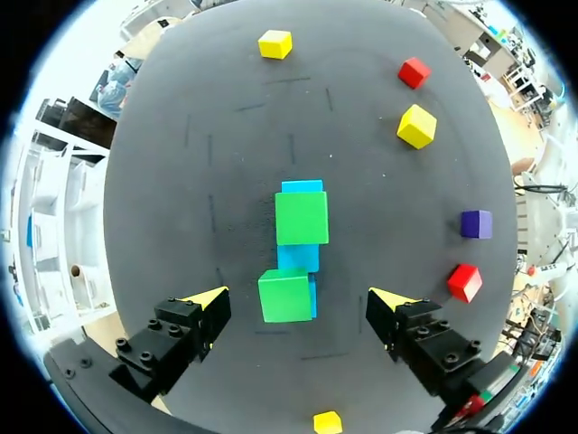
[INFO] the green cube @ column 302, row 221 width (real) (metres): 0.030
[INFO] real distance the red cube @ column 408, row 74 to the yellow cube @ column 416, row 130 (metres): 0.099
